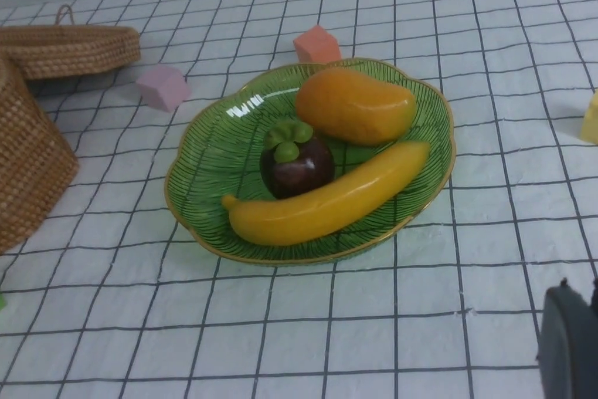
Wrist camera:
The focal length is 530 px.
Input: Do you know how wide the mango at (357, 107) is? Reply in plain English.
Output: Measured across, the mango at (357, 107) comes to 6.1 centimeters.
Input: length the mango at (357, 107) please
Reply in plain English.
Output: The length of the mango at (357, 107) is about 10.9 centimeters.
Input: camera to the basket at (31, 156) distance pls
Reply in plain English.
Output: Along the camera's viewing axis, the basket at (31, 156) is 47.8 centimeters out.
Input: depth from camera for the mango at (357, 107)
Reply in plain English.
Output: The distance between the lens and the mango at (357, 107) is 45.5 centimeters.
